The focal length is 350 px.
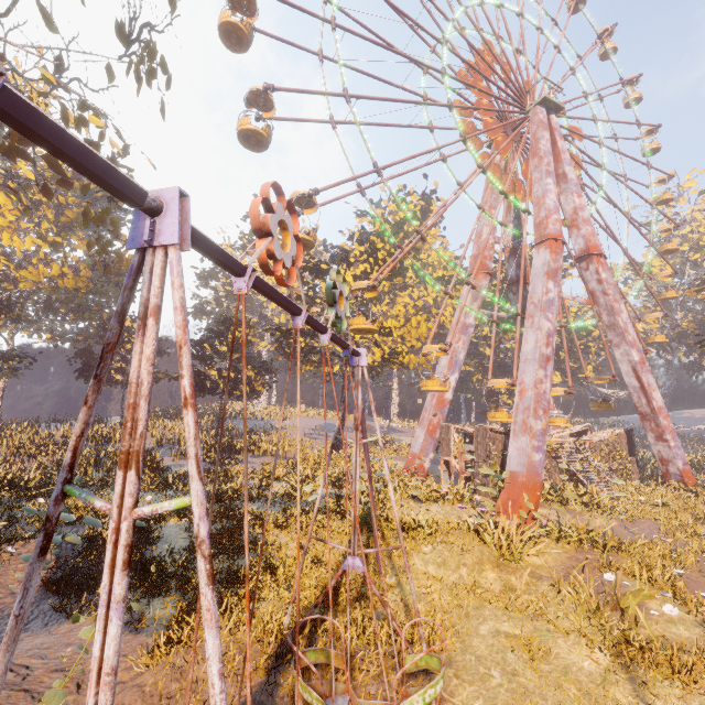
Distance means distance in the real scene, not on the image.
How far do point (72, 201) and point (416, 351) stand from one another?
99.9 ft

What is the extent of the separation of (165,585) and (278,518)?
4656mm

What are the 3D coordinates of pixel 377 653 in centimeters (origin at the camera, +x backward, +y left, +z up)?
(-696, -49, -595)

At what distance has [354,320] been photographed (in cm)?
1833

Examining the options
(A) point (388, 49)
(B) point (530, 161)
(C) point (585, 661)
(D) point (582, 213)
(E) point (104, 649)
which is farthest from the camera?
(B) point (530, 161)

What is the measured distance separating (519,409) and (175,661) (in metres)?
16.7

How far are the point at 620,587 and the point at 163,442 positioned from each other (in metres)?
33.0

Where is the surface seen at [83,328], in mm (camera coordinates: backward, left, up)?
(-40094, 30634, 2694)

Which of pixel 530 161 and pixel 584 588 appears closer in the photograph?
pixel 584 588

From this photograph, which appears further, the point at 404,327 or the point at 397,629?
the point at 404,327

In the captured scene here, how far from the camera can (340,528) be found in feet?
42.3

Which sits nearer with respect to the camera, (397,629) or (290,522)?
(397,629)

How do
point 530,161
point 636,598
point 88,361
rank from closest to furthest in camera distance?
point 636,598, point 530,161, point 88,361

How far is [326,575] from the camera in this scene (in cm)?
1082

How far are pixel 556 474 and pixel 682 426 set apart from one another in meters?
70.3

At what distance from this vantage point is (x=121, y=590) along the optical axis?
2.03 metres

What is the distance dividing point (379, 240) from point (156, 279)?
3000 cm

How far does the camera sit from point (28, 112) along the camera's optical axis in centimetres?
161

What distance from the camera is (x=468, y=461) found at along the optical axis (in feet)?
76.6

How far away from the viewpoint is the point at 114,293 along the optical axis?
113 feet

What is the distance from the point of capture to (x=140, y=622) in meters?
8.54

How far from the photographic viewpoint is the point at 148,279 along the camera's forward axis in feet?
7.73

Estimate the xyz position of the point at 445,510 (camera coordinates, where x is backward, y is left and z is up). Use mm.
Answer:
(-16562, -4374, -7427)
